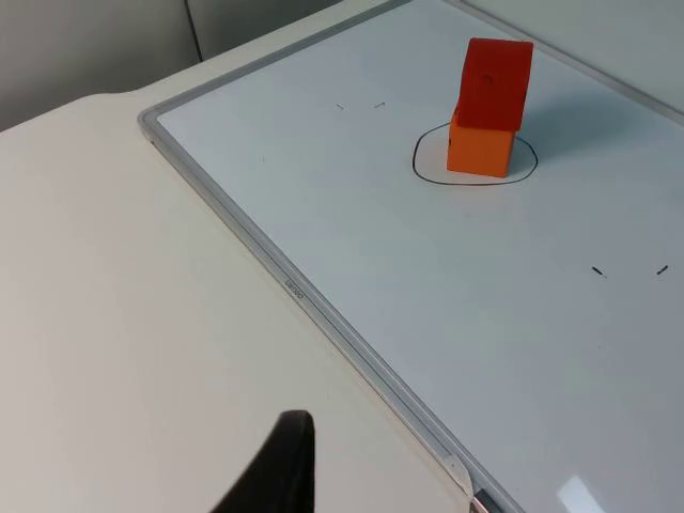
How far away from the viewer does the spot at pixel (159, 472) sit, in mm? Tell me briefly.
The camera sees the spot at pixel (159, 472) at a depth of 415 mm.
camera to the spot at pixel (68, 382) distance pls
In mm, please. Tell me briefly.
The spot at pixel (68, 382) is at a depth of 465 mm.
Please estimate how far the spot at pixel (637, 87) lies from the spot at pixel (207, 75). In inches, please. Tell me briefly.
distance from the spot at pixel (637, 87) to the spot at pixel (207, 75) is roughly 17.3 in
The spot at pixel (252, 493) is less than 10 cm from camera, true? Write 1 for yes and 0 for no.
1
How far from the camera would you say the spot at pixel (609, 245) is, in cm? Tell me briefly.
The camera is separated from the spot at pixel (609, 245) by 50.5 cm.
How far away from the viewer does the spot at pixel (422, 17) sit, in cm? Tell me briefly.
The estimated depth of the spot at pixel (422, 17) from the camera is 75.3 cm.
